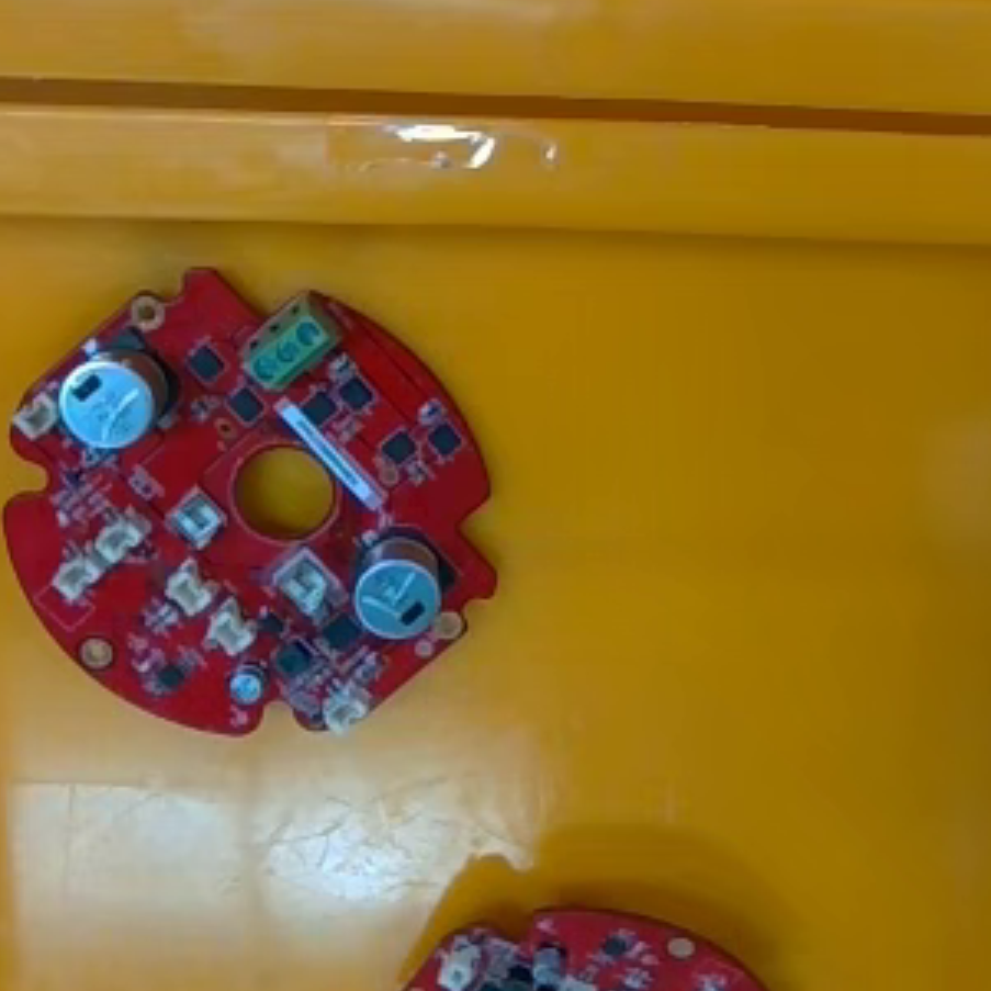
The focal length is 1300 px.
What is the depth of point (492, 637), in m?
0.278
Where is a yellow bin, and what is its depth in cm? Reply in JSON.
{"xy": [936, 446], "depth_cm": 26.6}
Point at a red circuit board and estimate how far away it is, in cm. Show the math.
Position in the image: (396, 429)
Opposite edges: (95, 328), (396, 690)
Size in pixels = √((396 - 95)² + (690 - 328)²) = 471 px
Actual size ≈ 9.3 cm
Distance = focal length × actual size / size in pixels = 1300 × 9.3 / 471 = 25.7 cm
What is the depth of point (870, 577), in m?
0.277
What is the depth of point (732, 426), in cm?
26.3
